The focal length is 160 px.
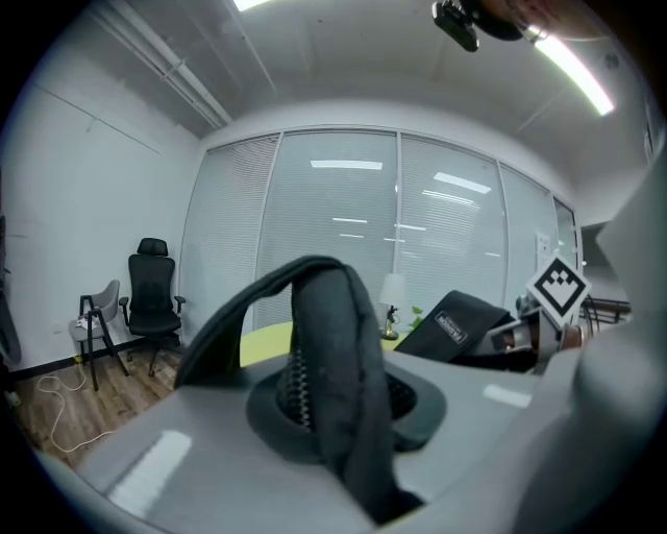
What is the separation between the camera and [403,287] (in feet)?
2.77

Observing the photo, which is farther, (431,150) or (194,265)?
(194,265)

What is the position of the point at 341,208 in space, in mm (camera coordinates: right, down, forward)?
(49, -453, 1172)

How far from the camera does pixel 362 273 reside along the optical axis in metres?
1.13

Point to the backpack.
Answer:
(325,345)

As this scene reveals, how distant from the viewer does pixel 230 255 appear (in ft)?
4.14

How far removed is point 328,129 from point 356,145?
1.111 feet

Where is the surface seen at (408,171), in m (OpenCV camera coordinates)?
(0.604, -0.786, 1.117)

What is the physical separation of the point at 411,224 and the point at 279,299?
1.17m

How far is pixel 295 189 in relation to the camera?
1.22 meters

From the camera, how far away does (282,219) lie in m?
1.22

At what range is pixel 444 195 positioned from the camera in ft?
3.54

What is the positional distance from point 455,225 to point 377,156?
2.830 ft

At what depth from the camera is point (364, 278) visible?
1129 millimetres

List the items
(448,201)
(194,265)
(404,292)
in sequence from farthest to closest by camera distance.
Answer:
(194,265) → (448,201) → (404,292)

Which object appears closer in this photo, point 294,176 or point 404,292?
point 404,292

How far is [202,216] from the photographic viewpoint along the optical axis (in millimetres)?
1331

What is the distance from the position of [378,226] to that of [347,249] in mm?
293
